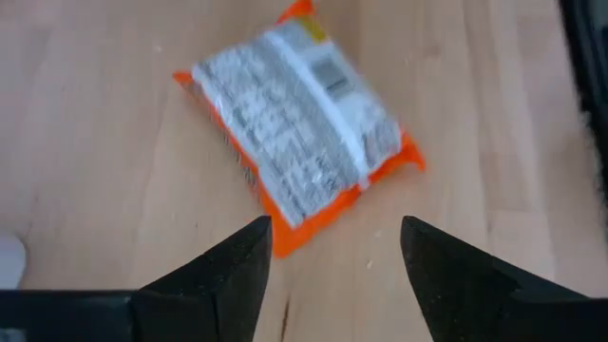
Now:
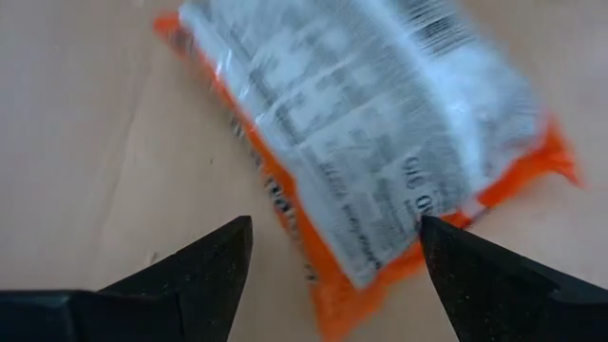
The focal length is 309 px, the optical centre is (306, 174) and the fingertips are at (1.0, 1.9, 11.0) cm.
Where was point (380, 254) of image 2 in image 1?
[305, 208]
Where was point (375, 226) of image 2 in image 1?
[303, 193]
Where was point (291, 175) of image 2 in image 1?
[255, 165]
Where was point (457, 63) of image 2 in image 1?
[348, 104]
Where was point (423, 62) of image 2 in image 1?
[329, 104]
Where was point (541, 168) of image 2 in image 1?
[403, 160]
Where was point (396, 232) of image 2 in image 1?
[314, 200]
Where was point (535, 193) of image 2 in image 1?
[403, 175]
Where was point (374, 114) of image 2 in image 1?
[300, 133]
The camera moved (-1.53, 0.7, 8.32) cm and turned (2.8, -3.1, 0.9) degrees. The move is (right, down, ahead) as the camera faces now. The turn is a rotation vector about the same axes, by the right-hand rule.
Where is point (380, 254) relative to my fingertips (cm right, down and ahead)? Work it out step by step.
Same point in image 1: (305, 208)
Lens distortion: small
Corrected for the turn = (305, 208) rotated by (-2.8, 3.1, -0.9) degrees = (322, 223)
Disparity in x = 322 - 380 = -58 px
Pixels from centre = 322 - 306 = 16 px
Depth = (focal length * move right - pixels from centre * move ahead) / disparity = (309 * (-1.53) - 16 * 8.32) / (-58) = (-472.77 - 133.12) / (-58) = -605.89 / (-58) = 10.4 cm
Right of the camera = (x - centre x) * depth / focal length = (380 - 306) * 10.4 / 309 = 2.5 cm
Down from the camera = (y - centre y) * depth / focal length = (254 - 174) * 10.4 / 309 = 2.7 cm
From the fingertips = (right, down, depth) - fingertips = (2.5, 2.7, 10.4) - (1.0, 1.9, 11.0) = (1.5, 0.8, -0.6) cm
If I closed now, would that point be between the fingertips? yes
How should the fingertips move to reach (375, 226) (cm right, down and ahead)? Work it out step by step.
Same point in image 1: (303, 193)
Lens distortion: small
Corrected for the turn = (303, 193) rotated by (-2.8, 3.1, -0.9) degrees = (320, 208)
Disparity in x = 320 - 375 = -55 px
Pixels from centre = 320 - 306 = 14 px
Depth = (focal length * move right - pixels from centre * move ahead) / disparity = (309 * (-1.53) - 14 * 8.32) / (-55) = (-472.77 - 116.48) / (-55) = -589.25 / (-55) = 10.7 cm
Right of the camera = (x - centre x) * depth / focal length = (375 - 306) * 10.7 / 309 = 2.4 cm
Down from the camera = (y - centre y) * depth / focal length = (226 - 174) * 10.7 / 309 = 1.8 cm
From the fingertips = (right, down, depth) - fingertips = (2.4, 1.8, 10.7) - (1.0, 1.9, 11.0) = (1.4, -0.1, -0.3) cm
If I closed now, would that point be between the fingertips? yes
